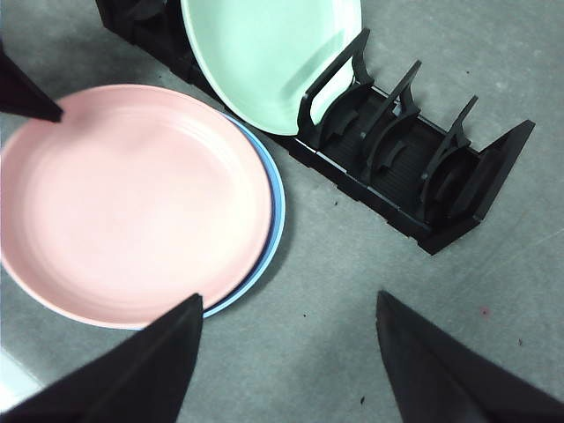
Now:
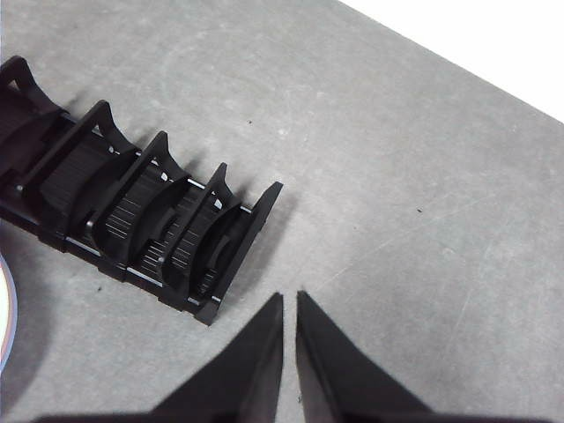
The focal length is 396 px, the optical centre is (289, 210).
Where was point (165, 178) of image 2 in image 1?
[397, 112]
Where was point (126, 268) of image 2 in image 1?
[367, 187]
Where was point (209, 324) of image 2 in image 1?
[432, 254]
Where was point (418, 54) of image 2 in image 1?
out of view
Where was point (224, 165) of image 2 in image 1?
[475, 98]
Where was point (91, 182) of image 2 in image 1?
[338, 107]
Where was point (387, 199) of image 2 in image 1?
out of view
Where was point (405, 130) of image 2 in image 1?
out of view
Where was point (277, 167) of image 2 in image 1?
[495, 119]
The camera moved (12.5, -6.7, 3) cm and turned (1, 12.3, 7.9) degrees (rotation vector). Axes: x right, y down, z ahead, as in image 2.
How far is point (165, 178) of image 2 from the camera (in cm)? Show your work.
Same point in image 1: (397, 112)
Lens distortion: small
With the camera's turn undone = (397, 112) rotated by (-1, -12.3, -7.9) degrees = (296, 114)
Disparity in x = 296 - 165 = 131 px
Pixels from centre = 296 - 289 = 7 px
Depth = (focal length * move right - pixels from centre * move ahead) / disparity = (396 * 12.5 - 7 * 3) / 131 = (4950 - 21) / 131 = 4929 / 131 = 37.6 cm
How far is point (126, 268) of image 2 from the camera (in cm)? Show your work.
Same point in image 1: (367, 187)
Lens distortion: small
With the camera's turn undone = (367, 187) rotated by (-1, -12.3, -7.9) degrees = (278, 190)
Disparity in x = 278 - 126 = 152 px
Pixels from centre = 278 - 289 = -11 px
Depth = (focal length * move right - pixels from centre * move ahead) / disparity = (396 * 12.5 - (-11) * 3) / 152 = (4950 - (-33)) / 152 = 4983 / 152 = 32.8 cm
